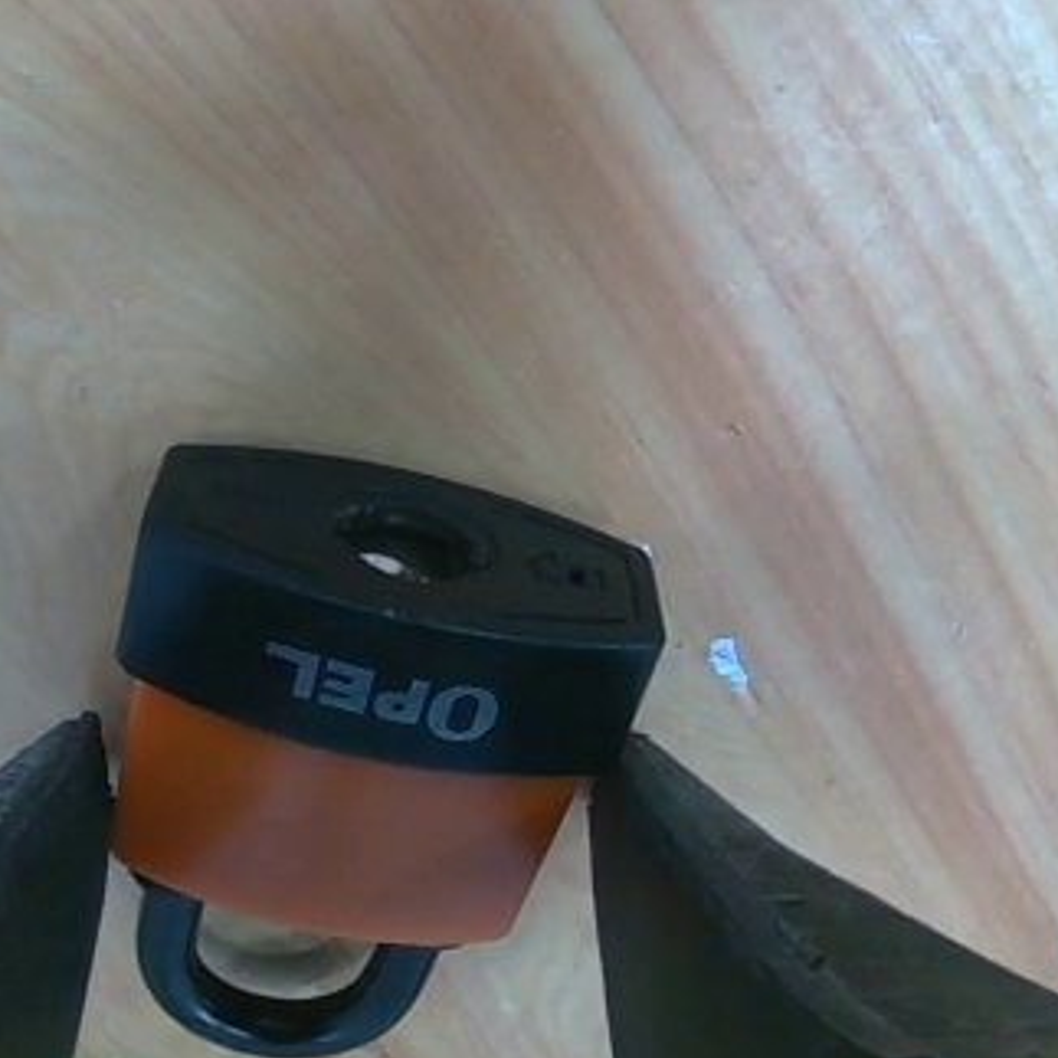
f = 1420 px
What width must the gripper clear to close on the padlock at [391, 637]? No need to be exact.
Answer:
Somewhere near 4 centimetres.
